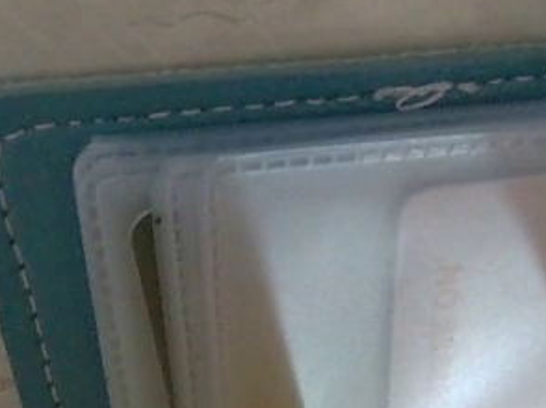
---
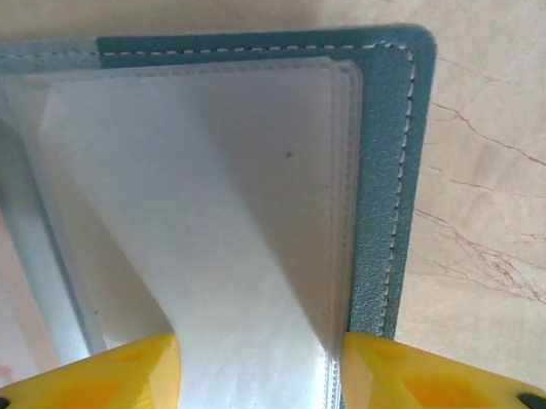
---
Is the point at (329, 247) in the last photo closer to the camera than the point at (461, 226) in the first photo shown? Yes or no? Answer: no
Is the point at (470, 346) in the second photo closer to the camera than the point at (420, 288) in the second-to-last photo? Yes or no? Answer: no
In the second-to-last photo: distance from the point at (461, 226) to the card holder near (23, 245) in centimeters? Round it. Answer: 4 cm
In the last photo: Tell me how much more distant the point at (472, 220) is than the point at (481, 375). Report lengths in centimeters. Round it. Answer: 4 cm
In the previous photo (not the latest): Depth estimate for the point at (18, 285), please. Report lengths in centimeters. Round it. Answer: 7 cm
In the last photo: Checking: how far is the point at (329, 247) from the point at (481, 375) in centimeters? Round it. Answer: 4 cm
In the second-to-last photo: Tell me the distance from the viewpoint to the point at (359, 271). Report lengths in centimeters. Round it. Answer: 7 cm
